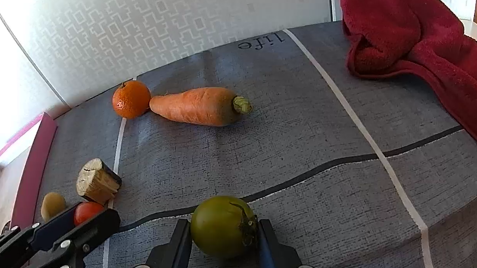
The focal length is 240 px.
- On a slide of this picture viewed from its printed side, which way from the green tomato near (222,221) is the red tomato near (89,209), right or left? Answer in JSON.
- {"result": "left"}
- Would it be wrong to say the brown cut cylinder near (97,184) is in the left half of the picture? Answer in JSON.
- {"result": "no"}
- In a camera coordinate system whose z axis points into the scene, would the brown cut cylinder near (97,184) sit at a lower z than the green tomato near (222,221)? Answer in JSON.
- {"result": "no"}
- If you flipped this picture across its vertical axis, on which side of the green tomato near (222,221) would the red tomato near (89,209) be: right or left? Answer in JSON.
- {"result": "right"}
